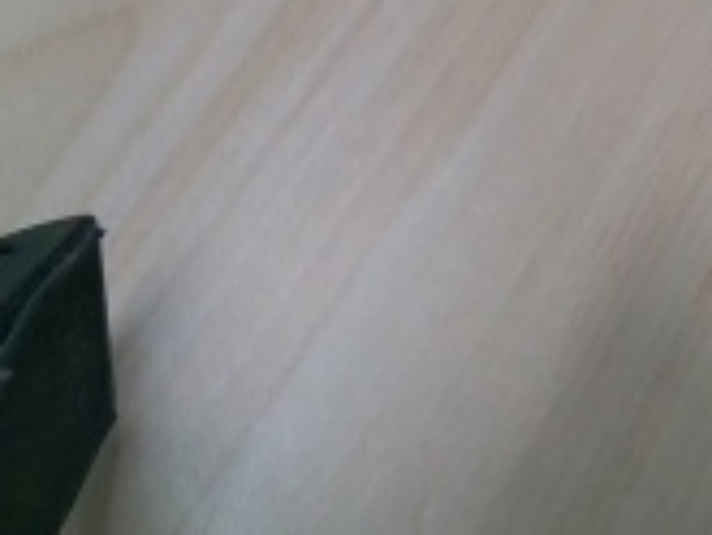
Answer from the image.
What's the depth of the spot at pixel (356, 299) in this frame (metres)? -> 0.12 metres
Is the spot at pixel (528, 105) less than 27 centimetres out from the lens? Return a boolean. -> True
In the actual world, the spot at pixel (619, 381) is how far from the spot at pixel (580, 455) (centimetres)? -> 1 centimetre
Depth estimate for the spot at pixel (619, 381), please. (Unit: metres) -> 0.11 metres
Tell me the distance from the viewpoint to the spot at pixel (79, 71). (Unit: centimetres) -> 13 centimetres
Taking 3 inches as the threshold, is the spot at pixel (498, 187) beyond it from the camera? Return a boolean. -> True
